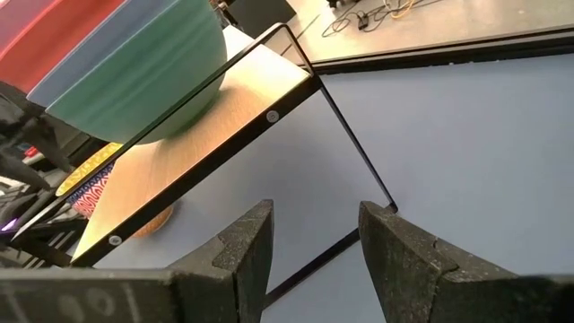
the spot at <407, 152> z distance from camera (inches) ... 12.1
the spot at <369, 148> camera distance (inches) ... 13.5
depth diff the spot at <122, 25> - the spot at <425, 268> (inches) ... 4.3
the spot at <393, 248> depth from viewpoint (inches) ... 3.1
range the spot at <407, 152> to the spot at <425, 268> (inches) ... 10.4
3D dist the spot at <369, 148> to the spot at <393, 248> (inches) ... 10.9
